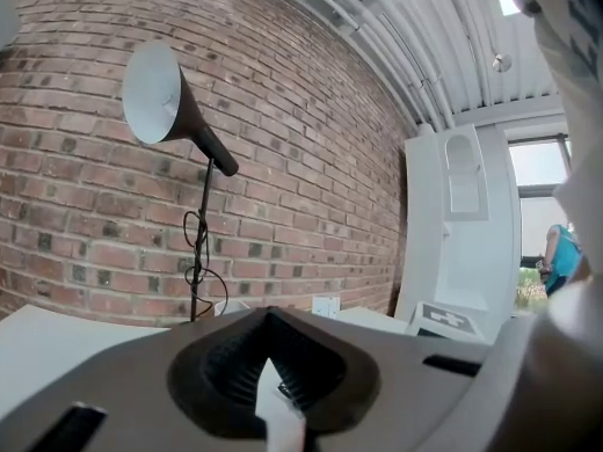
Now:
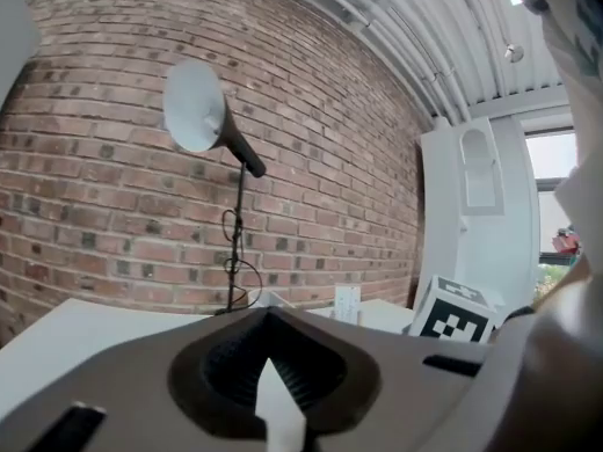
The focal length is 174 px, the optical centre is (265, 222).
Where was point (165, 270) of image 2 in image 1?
[123, 278]
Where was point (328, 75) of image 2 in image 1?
[313, 75]
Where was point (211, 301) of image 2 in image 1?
[174, 313]
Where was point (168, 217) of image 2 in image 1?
[128, 218]
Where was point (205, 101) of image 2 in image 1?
[167, 87]
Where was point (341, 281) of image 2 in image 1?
[319, 289]
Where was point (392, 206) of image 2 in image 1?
[374, 211]
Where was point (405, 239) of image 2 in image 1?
[386, 244]
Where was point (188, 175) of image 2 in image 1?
[151, 172]
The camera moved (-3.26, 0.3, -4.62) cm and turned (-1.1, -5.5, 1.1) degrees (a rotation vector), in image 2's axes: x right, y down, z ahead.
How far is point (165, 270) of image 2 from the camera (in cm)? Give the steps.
Match in image 1: (123, 278)
Lens distortion: too large to triangulate
Depth ≈ 41.6 cm
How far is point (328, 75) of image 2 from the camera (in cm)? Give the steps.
Match in image 1: (313, 75)
Lens distortion: too large to triangulate
Depth ≈ 67.9 cm
